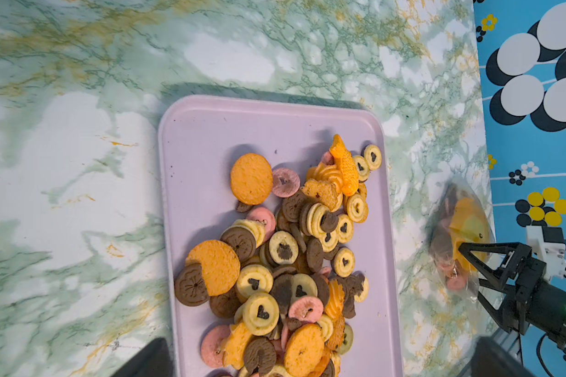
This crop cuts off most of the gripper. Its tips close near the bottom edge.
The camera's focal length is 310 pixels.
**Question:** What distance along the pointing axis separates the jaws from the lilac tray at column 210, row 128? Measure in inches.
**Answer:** 7.8 in.

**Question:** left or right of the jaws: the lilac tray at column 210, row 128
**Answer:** Left.

